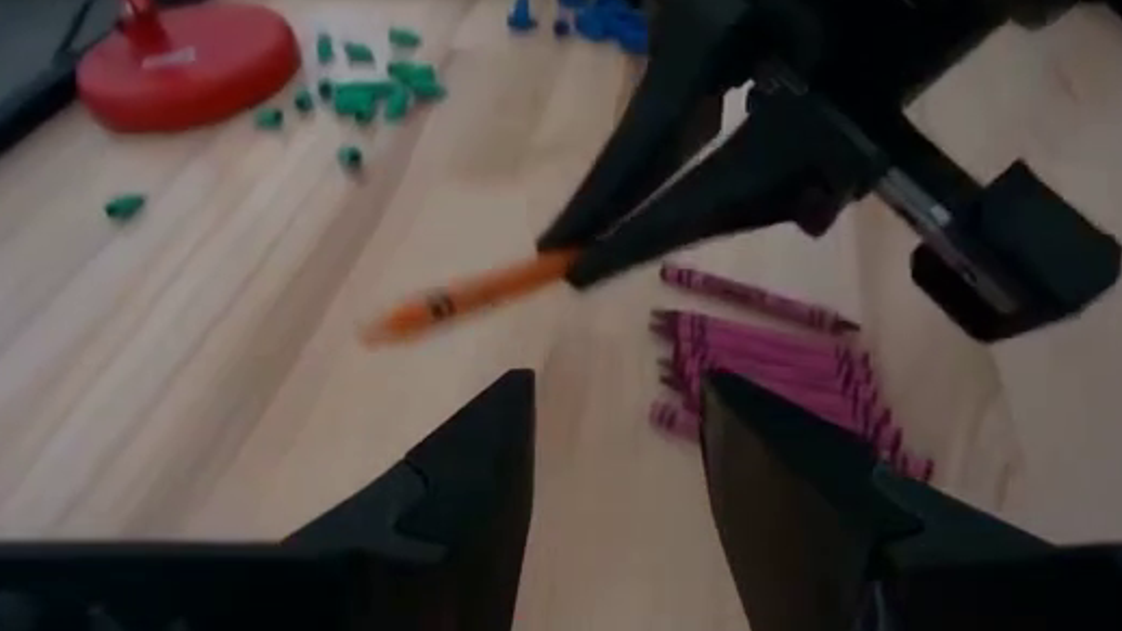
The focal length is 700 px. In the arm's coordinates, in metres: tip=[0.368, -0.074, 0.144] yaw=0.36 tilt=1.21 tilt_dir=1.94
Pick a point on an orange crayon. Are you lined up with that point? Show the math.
Orange crayon: pixel (505, 285)
Spot straight below the gripper: below the picture
Gap right in the picture ≈ -0.027 m
Gap up in the picture ≈ 0.067 m
Picture right, in the arm's axes = (cos(yaw), sin(yaw)) = (cos(0.36), sin(0.36)) = (0.936, 0.352)
Picture up, in the arm's axes = (-sin(yaw), cos(yaw)) = (-0.352, 0.936)
Move = gap right * picture right + gap up * picture up = -0.027 * (0.936, 0.352) + 0.067 * (-0.352, 0.936) = (-0.049, 0.053) m
Goal = tip + move = (0.368, -0.074) + (-0.049, 0.053) = (0.319, -0.021) m
Length of the move = sqrt((-0.049)^2 + 0.053^2) = 0.072 m
Lined up (within 0.02 m)? 0.072 >= 0.02, so no
